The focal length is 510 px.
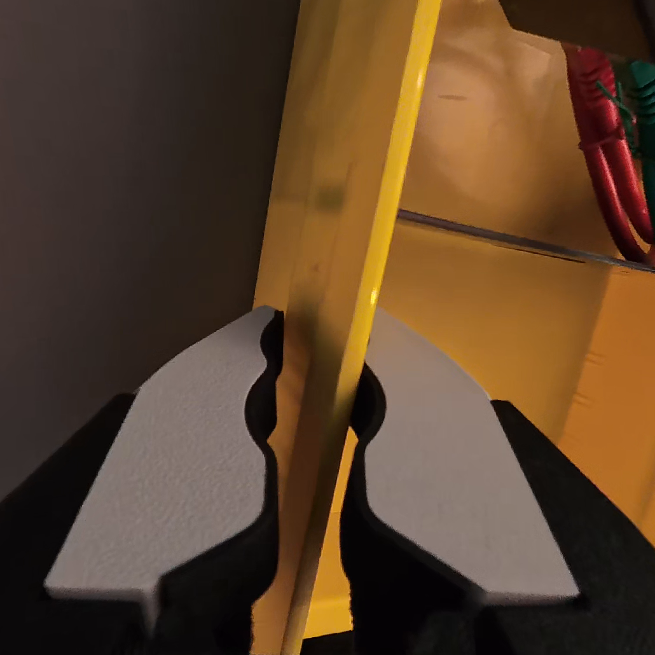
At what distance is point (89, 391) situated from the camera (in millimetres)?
176

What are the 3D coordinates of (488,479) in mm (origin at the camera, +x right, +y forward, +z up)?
(25, 78, -24)

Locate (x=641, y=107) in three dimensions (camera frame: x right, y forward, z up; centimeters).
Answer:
(8.4, 14.1, 5.8)

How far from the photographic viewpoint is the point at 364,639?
203 mm

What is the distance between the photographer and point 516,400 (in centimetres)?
25.7

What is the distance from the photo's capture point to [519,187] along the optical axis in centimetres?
22.2

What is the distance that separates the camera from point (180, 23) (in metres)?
0.16

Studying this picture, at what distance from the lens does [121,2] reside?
0.504 feet

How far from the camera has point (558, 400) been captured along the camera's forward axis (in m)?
0.27

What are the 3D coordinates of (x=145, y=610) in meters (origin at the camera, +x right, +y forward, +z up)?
(-0.022, 0.060, -0.034)

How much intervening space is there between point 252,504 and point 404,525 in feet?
0.07

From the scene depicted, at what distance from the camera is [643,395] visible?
0.799ft

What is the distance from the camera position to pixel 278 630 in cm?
13.1
